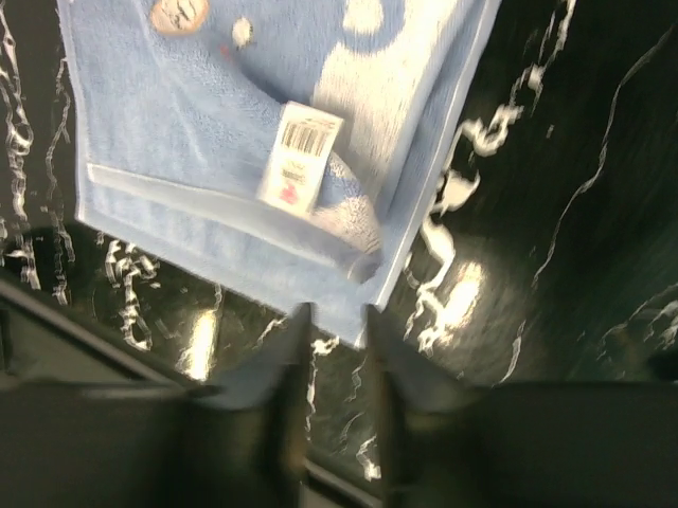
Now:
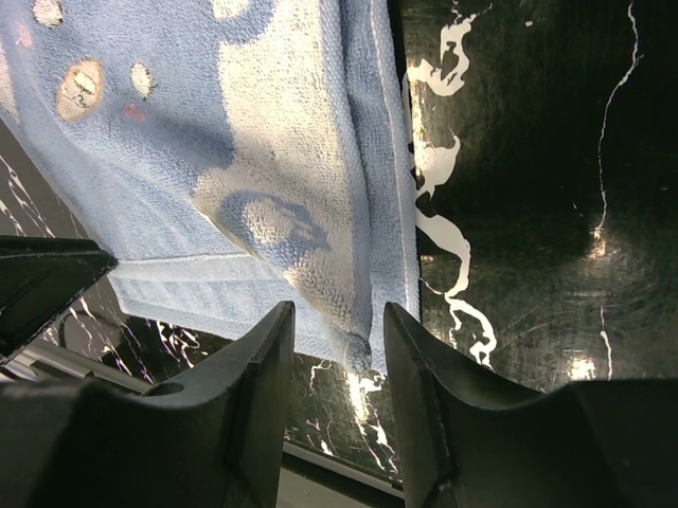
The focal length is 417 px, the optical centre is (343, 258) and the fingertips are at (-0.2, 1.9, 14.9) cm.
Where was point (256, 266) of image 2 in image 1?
[269, 218]
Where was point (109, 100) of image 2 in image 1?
[208, 33]
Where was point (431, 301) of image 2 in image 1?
[407, 288]
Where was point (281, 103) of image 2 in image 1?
[366, 106]
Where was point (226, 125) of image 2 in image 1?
[307, 100]
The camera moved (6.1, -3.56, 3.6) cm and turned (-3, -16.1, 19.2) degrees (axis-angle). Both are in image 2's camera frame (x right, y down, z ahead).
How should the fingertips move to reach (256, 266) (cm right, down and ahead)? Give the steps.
In image 1: (269, 218)
Lens distortion: small
With the camera's turn undone = (269, 218) rotated by (3, 16.1, -19.2) degrees = (372, 204)
Disparity in x = 372 - 256 = 116 px
Pixels from centre = 372 - 343 = 29 px
Depth = (focal length * move right - pixels from centre * move ahead) / disparity = (417 * 6.1 - 29 * 3.6) / 116 = (2543.7 - 104.4) / 116 = 2439.3 / 116 = 21.0 cm
Right of the camera = (x - centre x) * depth / focal length = (256 - 343) * 21.0 / 417 = -4.4 cm
Down from the camera = (y - centre y) * depth / focal length = (266 - 258) * 21.0 / 417 = 0.4 cm
From the fingertips = (right, down, depth) - fingertips = (-4.4, 0.4, 21.0) - (-0.2, 1.9, 14.9) = (-4.2, -1.5, 6.1) cm
Would the fingertips close on that exact spot? no
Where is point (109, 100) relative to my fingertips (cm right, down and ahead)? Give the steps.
In image 1: (208, 33)
Lens distortion: small
With the camera's turn undone = (208, 33) rotated by (3, 16.1, -19.2) degrees = (260, 58)
Disparity in x = 260 - 109 = 151 px
Pixels from centre = 260 - 343 = -83 px
Depth = (focal length * move right - pixels from centre * move ahead) / disparity = (417 * 6.1 - (-83) * 3.6) / 151 = (2543.7 - (-298.8)) / 151 = 2842.5 / 151 = 18.8 cm
Right of the camera ~ -10.7 cm
Down from the camera ~ -7.3 cm
From the fingertips = (right, down, depth) - fingertips = (-10.7, -7.3, 18.8) - (-0.2, 1.9, 14.9) = (-10.5, -9.2, 3.9) cm
Would the fingertips close on that exact spot? no
